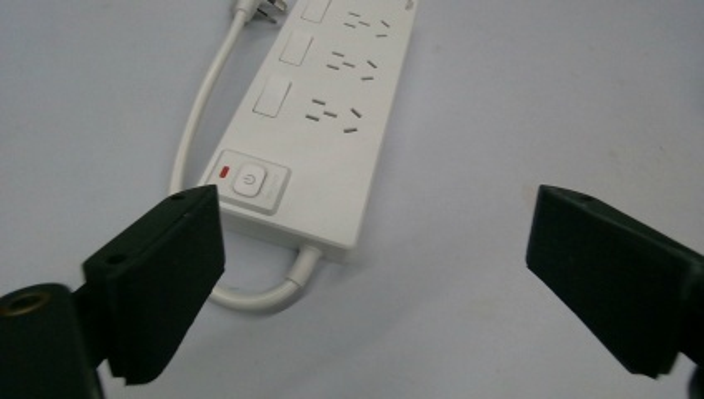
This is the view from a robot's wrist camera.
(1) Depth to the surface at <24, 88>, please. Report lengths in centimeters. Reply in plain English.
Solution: From the lens, the surface at <24, 88> is about 21.6 cm away.
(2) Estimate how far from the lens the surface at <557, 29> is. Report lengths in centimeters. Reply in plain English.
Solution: From the lens, the surface at <557, 29> is about 33.1 cm away.
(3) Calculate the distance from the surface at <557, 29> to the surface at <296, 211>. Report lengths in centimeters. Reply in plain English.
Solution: The Euclidean distance from the surface at <557, 29> to the surface at <296, 211> measures 31.0 cm.
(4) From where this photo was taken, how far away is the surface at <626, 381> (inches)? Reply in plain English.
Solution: The distance between the lens and the surface at <626, 381> is 7.7 in.
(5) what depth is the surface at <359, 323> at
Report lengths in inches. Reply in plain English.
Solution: Seen from the camera, the surface at <359, 323> lies at a depth of 7.3 in.
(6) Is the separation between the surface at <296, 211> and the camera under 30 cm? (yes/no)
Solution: yes
